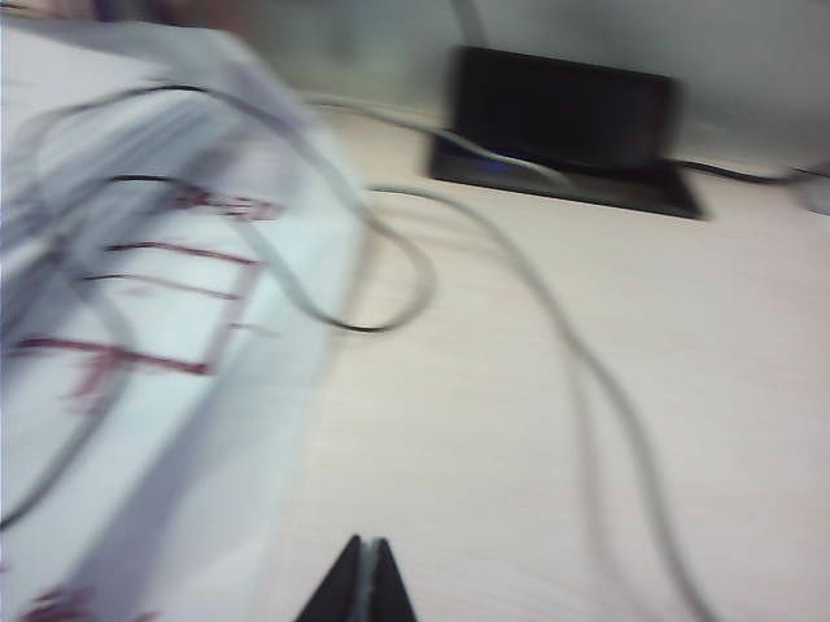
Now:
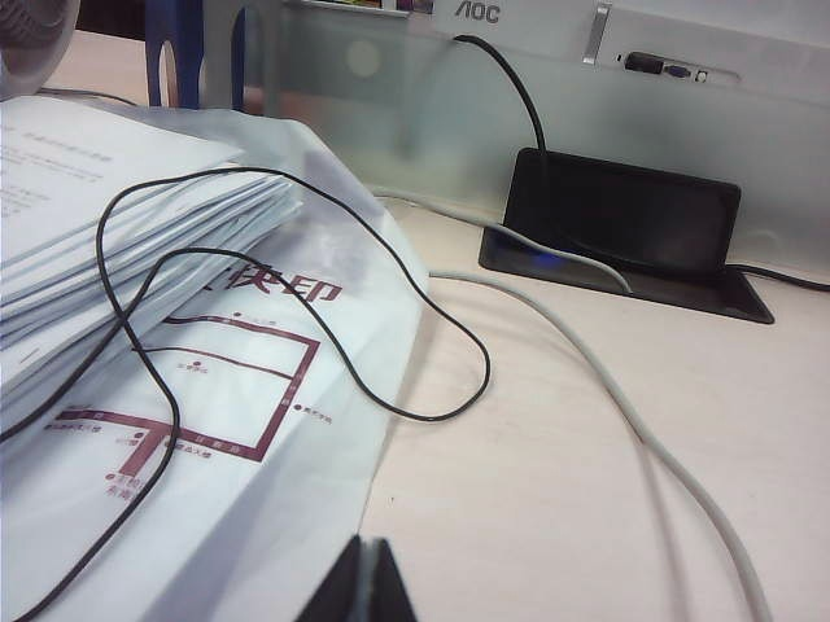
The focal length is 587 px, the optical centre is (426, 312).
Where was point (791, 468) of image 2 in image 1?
[697, 353]
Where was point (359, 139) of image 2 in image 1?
[296, 42]
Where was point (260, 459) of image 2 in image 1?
[210, 374]
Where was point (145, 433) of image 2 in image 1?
[98, 356]
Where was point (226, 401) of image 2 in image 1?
[173, 323]
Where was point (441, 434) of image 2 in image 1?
[380, 343]
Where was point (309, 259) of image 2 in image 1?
[246, 179]
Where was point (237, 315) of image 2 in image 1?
[177, 240]
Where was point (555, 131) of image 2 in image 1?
[497, 29]
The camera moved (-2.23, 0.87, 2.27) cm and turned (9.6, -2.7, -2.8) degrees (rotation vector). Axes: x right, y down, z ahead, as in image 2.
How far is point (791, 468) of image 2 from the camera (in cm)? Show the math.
Match in image 1: (697, 353)
Lens distortion: small
Without the rotation = (697, 353) rotated by (-9.6, 2.7, 2.8) degrees = (735, 471)
Shift in x = 735 - 791 = -56 px
Pixels from centre = 735 - 426 = 309 px
Depth = (focal length * move right - pixels from centre * move ahead) / shift = (587 * (-2.23) - 309 * 2.27) / (-56) = (-1309.01 - 701.43) / (-56) = -2010.44 / (-56) = 35.9 cm
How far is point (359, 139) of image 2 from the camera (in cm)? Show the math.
Match in image 1: (296, 42)
Lens distortion: small
Without the rotation = (296, 42) rotated by (-9.6, 2.7, 2.8) degrees = (342, 150)
Shift in x = 342 - 359 = -17 px
Pixels from centre = 342 - 426 = -84 px
Depth = (focal length * move right - pixels from centre * move ahead) / shift = (587 * (-2.23) - (-84) * 2.27) / (-17) = (-1309.01 - (-190.68)) / (-17) = -1118.33 / (-17) = 65.8 cm
